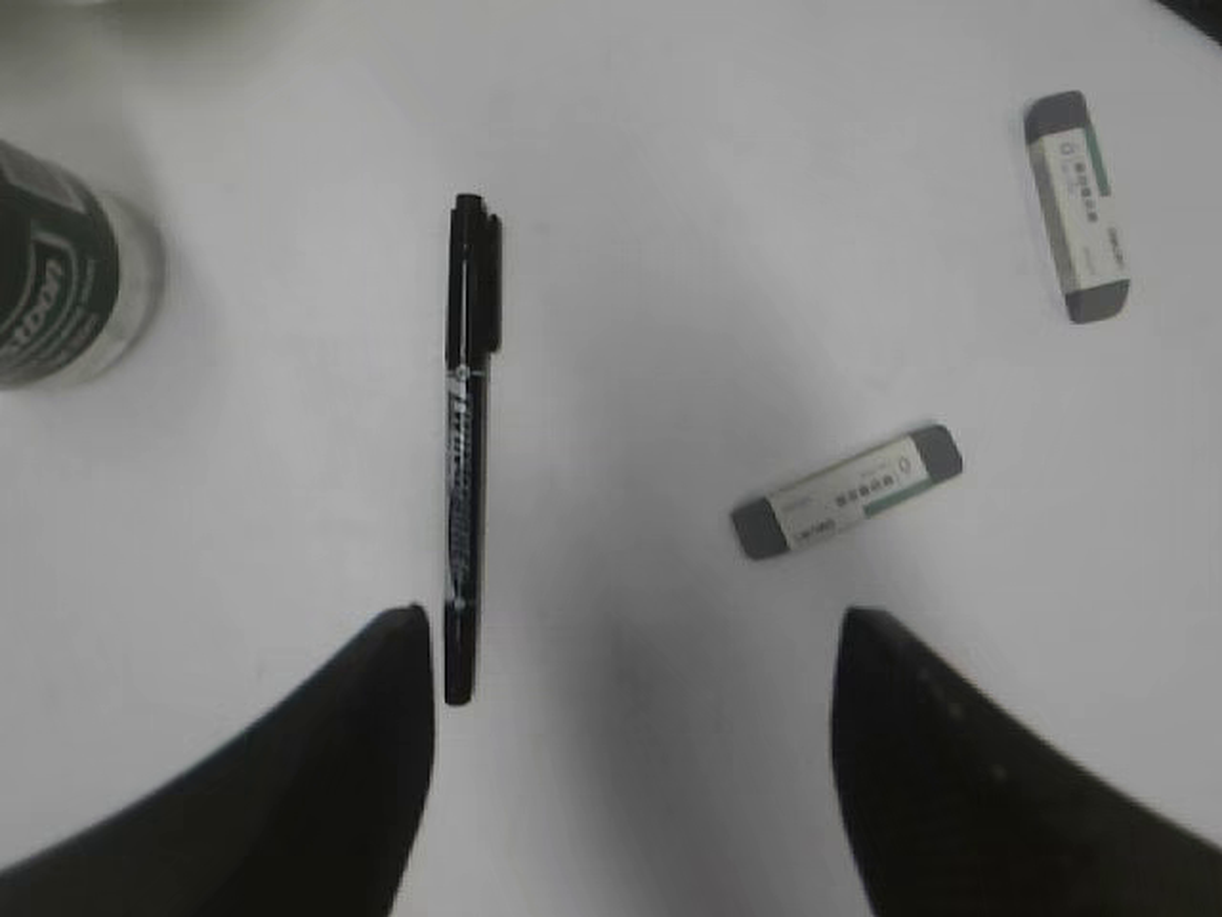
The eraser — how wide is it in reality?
That'd be about 17 millimeters.
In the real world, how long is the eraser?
I'd put the eraser at 67 millimeters.
